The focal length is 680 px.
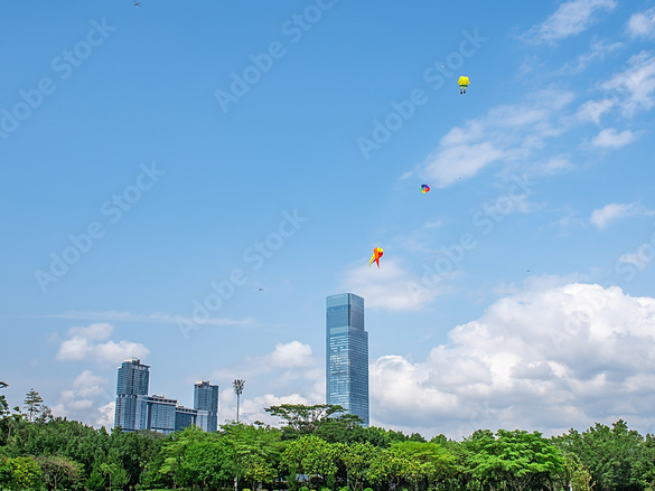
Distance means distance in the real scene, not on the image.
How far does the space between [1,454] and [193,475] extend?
2035 centimetres

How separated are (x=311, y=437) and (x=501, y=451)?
2262 cm

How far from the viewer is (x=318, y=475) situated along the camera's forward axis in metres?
78.4

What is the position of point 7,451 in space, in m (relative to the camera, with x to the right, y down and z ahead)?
(-36.98, 23.93, 78.23)

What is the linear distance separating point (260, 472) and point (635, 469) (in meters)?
43.1

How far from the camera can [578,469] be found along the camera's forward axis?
245 feet

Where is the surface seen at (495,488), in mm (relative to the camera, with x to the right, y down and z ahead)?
(18691, 27041, 73505)

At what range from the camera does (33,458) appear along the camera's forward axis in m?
75.7

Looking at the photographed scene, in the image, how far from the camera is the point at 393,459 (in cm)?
7258

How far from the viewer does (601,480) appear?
3058 inches

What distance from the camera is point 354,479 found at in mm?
76734

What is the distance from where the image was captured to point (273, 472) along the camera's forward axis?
74.8m

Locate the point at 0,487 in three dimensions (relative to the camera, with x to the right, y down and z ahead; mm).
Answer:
(-35222, 26182, 72841)

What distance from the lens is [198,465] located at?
237 feet

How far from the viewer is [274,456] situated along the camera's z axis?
77.1 metres
